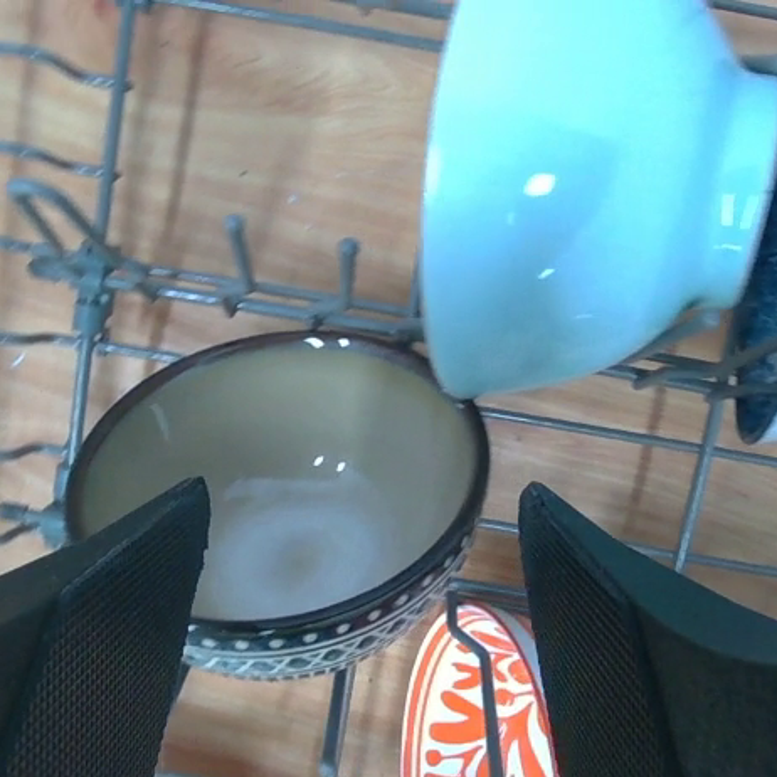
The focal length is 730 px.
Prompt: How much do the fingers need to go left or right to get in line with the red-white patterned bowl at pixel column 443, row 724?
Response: Right by 1.0 inches.

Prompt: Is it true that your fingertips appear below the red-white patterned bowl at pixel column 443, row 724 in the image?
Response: No.

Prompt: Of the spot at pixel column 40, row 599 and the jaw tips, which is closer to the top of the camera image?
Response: The jaw tips.

